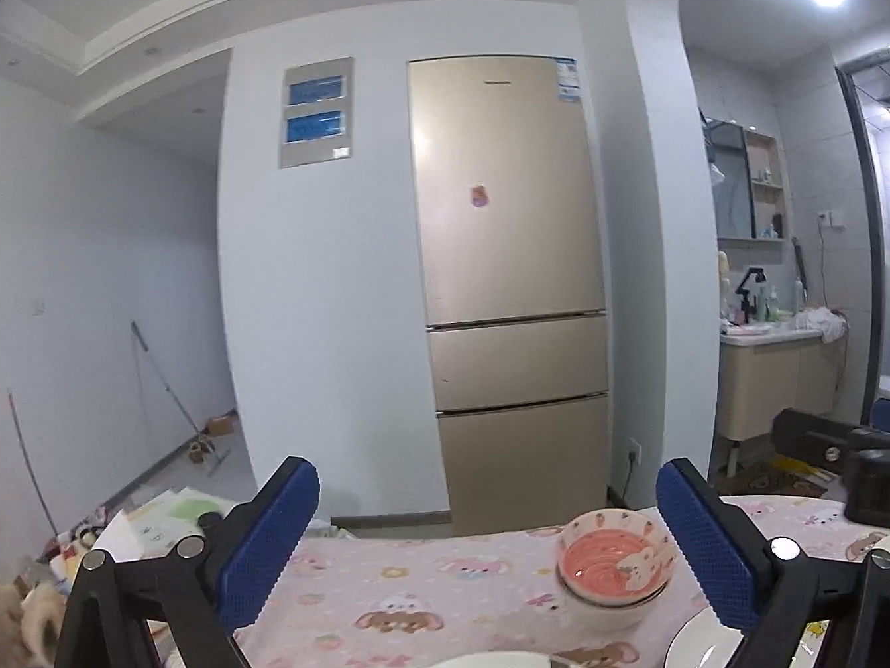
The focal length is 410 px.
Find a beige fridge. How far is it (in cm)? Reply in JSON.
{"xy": [508, 225], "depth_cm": 110.0}
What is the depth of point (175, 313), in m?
2.501
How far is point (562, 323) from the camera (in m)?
1.154
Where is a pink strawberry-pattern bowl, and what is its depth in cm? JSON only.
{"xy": [615, 554], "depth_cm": 39.2}
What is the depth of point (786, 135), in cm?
163.8
